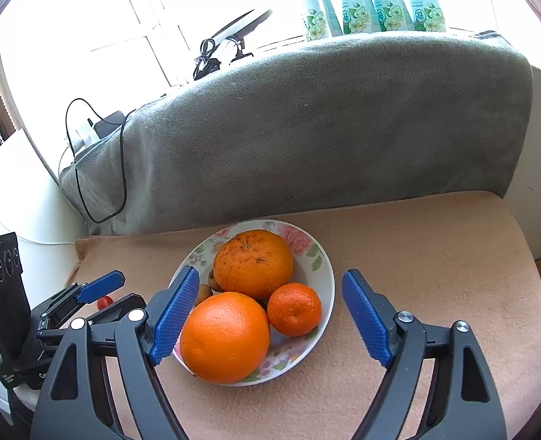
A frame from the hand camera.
Nearer to camera: pixel 145,43, or pixel 132,309?
Answer: Pixel 132,309
How far into the scene is pixel 102,192, counting from the camera? No need to be exact. Write numbers in words.
Answer: Two hundred ninety-two millimetres
How far away from the viewer does pixel 330,331 sit? No need to be exact. Write numbers in words.
Answer: One hundred seventy-one millimetres
Estimate the camera's range to pixel 209,56. No need to be exact. Write numbers in words.
Answer: Two hundred thirty-six millimetres
What is the distance between the camera and pixel 367,89? No need to be exact. Write numbers in words.
Answer: One hundred forty-three millimetres
Estimate how far from the lens pixel 132,73 is. No need to be exact. Write numbers in words.
Answer: Six hundred twenty-seven millimetres
what's the real distance pixel 132,309 to pixel 367,89
No need to be exact. Write numbers in words.
Answer: Two hundred forty-seven millimetres
